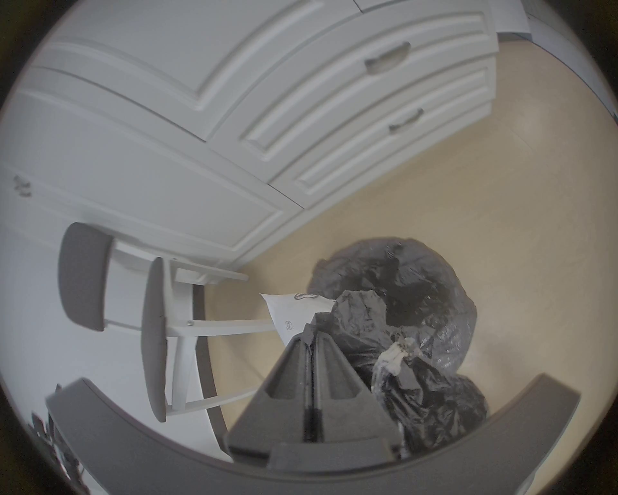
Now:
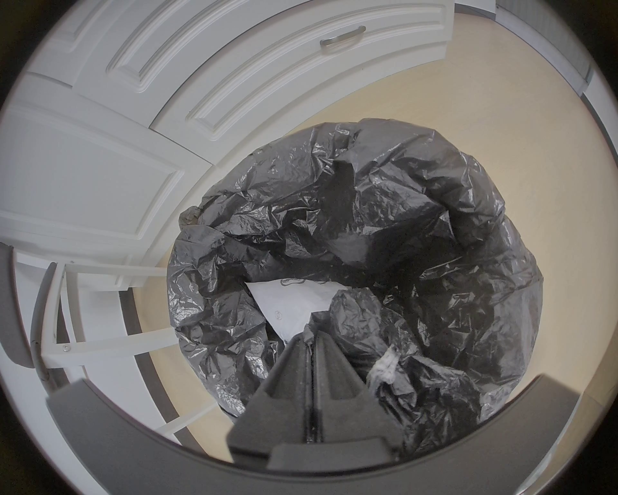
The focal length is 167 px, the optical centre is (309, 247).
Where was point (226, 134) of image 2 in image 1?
[317, 190]
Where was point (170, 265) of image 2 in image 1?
[313, 286]
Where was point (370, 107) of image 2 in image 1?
[425, 172]
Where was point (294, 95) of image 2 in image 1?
[367, 164]
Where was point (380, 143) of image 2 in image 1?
[411, 256]
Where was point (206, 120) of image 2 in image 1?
[306, 181]
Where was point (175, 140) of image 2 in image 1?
[282, 192]
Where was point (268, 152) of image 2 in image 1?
[368, 247]
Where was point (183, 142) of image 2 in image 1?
[287, 193]
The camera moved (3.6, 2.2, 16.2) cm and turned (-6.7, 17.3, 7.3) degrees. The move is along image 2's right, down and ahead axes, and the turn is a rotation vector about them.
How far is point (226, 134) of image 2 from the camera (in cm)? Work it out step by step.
Same point in image 1: (317, 190)
Lens distortion: too large to triangulate
Depth ≈ 30.2 cm
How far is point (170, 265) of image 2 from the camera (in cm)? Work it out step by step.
Same point in image 1: (313, 286)
Lens distortion: too large to triangulate
Depth ≈ 10.3 cm
